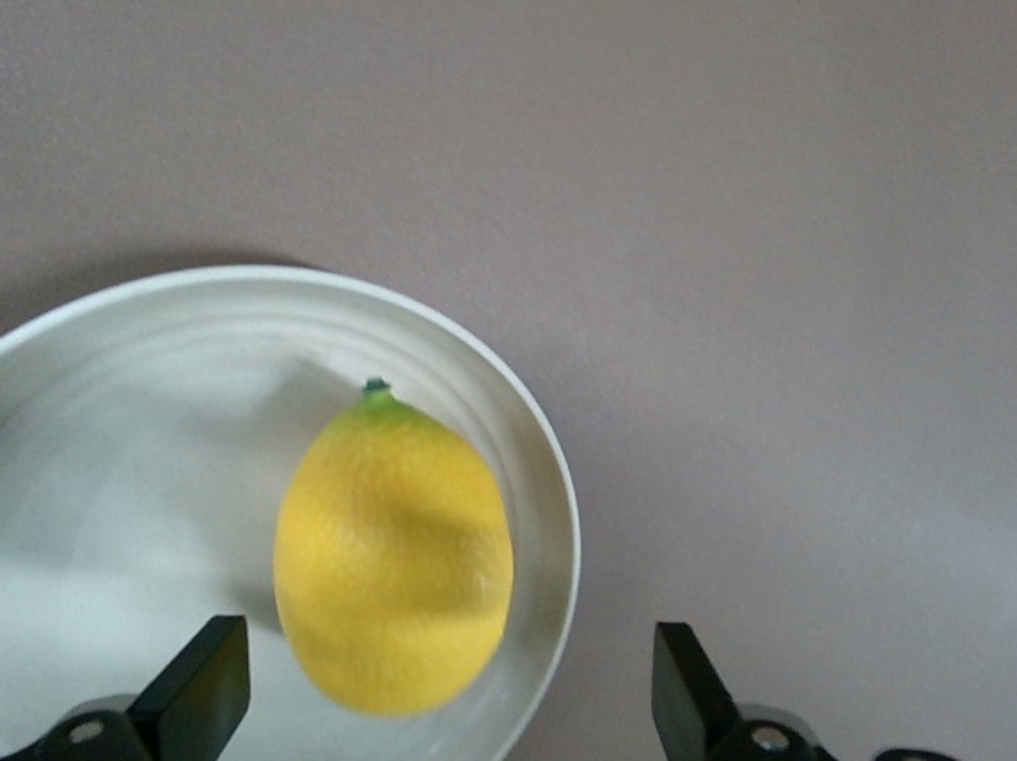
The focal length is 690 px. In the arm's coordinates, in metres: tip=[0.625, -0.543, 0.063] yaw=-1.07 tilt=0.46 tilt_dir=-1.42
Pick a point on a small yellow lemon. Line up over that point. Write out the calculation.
Small yellow lemon: at (393, 556)
Going straight down, the gripper lands at: (452, 654)
Error right in the image ≈ -0.012 m
Error up in the image ≈ 0.027 m
Image right, in the arm's axes = (cos(yaw), sin(yaw)) = (cos(-1.07), sin(-1.07)) = (0.480, -0.877)
Image up, in the arm's axes = (-sin(yaw), cos(yaw)) = (0.877, 0.480)
Move = error right * image right + error up * image up = -0.012 * (0.480, -0.877) + 0.027 * (0.877, 0.480) = (0.018, 0.023) m
Goal = tip + move = (0.625, -0.543) + (0.018, 0.023) = (0.643, -0.520) m
Length of the move = sqrt(0.018^2 + 0.023^2) = 0.029 m
Already lined up (within 0.02 m)? 0.029 >= 0.02, so no
